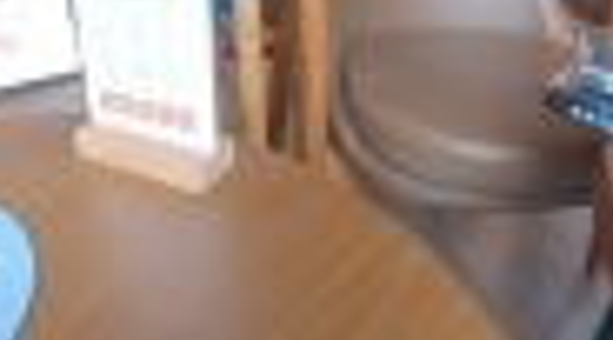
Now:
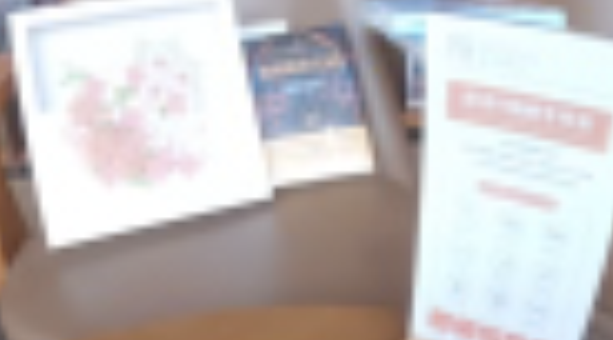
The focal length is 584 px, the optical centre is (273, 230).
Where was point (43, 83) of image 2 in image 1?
out of view
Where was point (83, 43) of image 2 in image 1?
out of view
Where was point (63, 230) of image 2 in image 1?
out of view
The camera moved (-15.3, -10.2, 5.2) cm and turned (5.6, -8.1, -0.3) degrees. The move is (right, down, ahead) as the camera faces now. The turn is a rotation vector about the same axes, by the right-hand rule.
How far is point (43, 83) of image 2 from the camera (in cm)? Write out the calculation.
In image 1: out of view, so can't triangulate
Depth by eye ≈ 64.3 cm
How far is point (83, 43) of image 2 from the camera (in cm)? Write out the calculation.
In image 1: out of view, so can't triangulate
Depth by eye ≈ 66.1 cm
